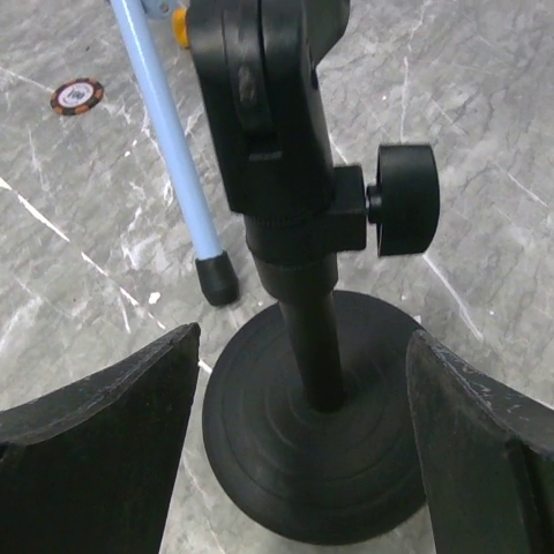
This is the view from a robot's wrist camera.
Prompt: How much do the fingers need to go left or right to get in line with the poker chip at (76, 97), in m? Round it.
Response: 0.18 left

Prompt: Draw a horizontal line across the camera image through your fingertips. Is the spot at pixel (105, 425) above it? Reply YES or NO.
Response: NO

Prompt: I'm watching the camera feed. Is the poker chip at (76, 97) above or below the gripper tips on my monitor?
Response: above

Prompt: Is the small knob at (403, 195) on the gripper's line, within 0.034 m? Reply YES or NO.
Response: NO

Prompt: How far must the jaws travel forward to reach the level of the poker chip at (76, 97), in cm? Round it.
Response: 26

